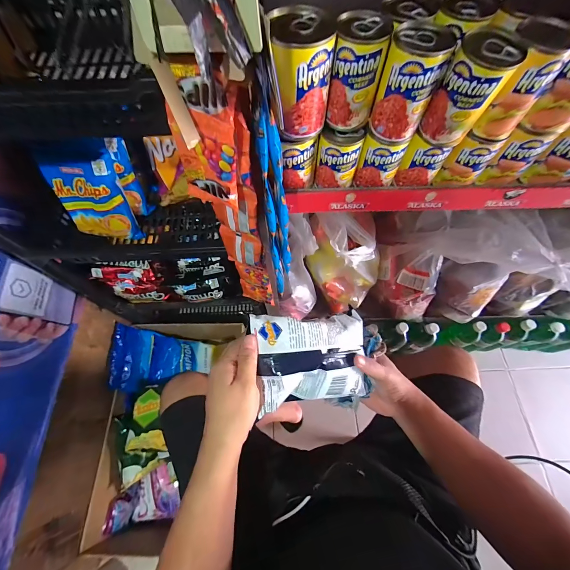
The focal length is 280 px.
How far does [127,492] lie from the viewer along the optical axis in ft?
2.604

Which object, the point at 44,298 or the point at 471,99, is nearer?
the point at 471,99

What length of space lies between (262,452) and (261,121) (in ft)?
1.676

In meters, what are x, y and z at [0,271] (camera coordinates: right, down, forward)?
(-0.529, -0.025, 0.512)

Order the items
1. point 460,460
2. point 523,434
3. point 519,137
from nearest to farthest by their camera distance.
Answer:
1. point 519,137
2. point 460,460
3. point 523,434

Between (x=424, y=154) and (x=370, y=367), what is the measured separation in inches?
11.08

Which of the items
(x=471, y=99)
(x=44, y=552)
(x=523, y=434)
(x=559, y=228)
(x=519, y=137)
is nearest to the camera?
(x=471, y=99)

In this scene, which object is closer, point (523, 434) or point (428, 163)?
point (428, 163)

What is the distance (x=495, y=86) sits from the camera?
24.2 centimetres

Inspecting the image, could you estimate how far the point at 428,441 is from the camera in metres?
0.389

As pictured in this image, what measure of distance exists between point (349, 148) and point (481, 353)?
1.131m

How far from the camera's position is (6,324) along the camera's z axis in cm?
51.8

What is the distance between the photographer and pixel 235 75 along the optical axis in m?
0.187

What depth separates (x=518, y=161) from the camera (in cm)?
34.1

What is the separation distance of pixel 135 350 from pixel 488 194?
38.48 inches

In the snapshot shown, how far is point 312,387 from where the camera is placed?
0.381m

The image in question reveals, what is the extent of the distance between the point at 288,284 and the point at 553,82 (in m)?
0.571

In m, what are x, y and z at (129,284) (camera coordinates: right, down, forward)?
(-0.402, -0.002, 0.709)

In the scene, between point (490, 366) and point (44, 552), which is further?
point (490, 366)

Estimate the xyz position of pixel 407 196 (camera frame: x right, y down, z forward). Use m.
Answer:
(0.166, -0.119, 0.371)

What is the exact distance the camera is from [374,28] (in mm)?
250

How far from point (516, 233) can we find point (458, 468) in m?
0.507

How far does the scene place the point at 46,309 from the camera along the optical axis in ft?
1.987
